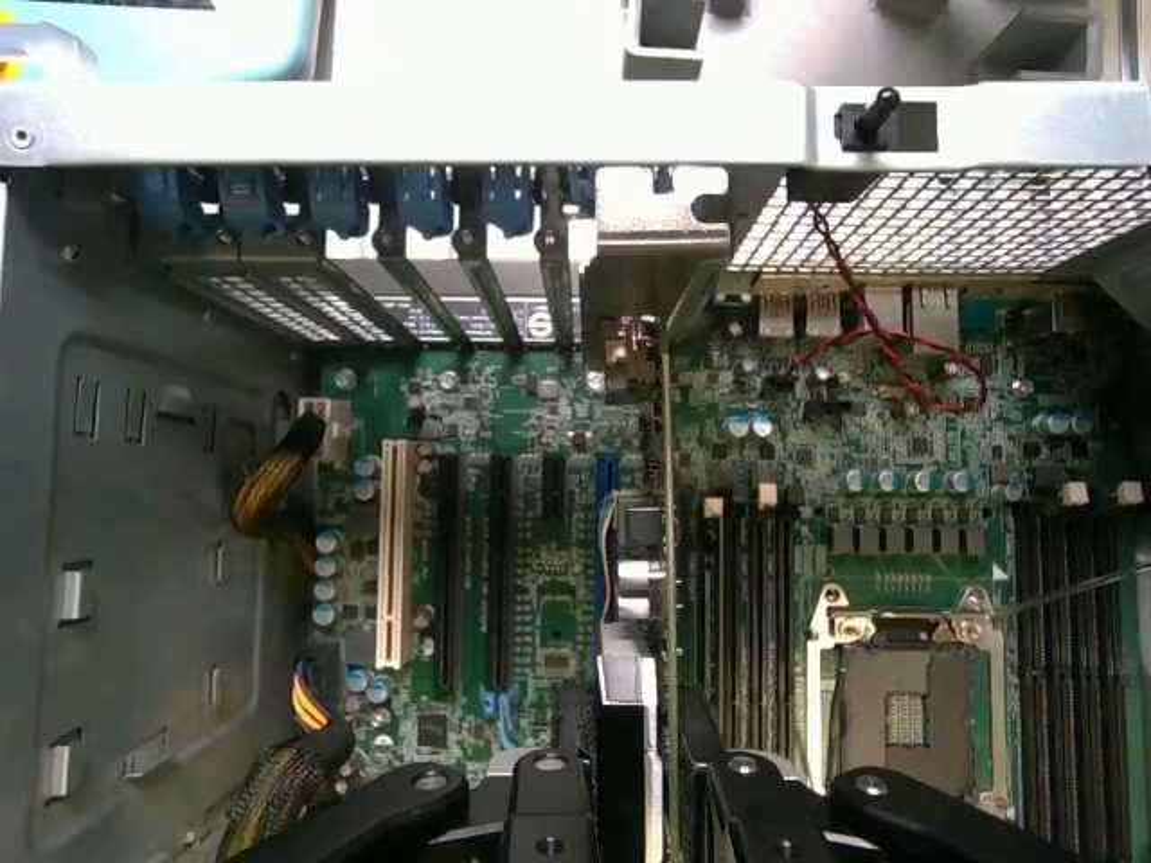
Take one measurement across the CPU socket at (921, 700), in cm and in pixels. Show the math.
True span ≈ 7.8 cm
Endpoints: (804, 699), (1005, 702)
Apparent span = √((1005 − 804)² + (702 − 699)²) = 201 px
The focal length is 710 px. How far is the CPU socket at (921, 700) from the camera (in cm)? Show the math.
Distance from the camera = focal length × true span ÷ apparent span = 710 × 7.8 ÷ 201 = 27.6 cm
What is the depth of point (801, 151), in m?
0.134
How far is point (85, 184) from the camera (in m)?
0.160
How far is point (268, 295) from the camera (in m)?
0.210
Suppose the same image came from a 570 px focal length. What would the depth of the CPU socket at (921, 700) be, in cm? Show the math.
Distance from the camera = focal length × true span ÷ apparent span = 570 × 7.8 ÷ 201 = 22.1 cm
